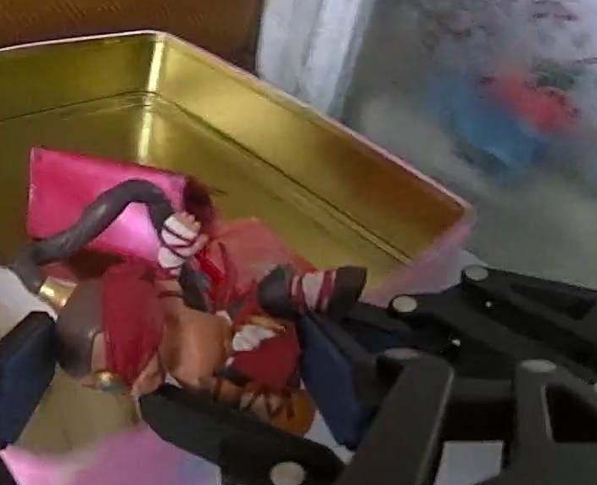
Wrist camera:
How far away from the viewer does the surface at [431, 102] sit, in m?

about 0.599 m

How far is the surface at [239, 83] from me, looking through this camera, in m?

about 0.455 m

So how far away from us is the surface at [370, 90] in this picture, in m?

about 0.636 m

Say the depth of the surface at [264, 112]. Measure in m.

about 0.451 m

Could you check which is nearer to the camera, the surface at [498, 18] or the surface at [536, 413]?

the surface at [536, 413]

Between the surface at [372, 131] and the surface at [431, 102], what's the distance, in m?

about 0.078 m

How far is the surface at [372, 131] from where the picture was taken, in m?

about 0.653 m

How far is the surface at [370, 90] located from the surface at [239, 83], in m?

about 0.219 m

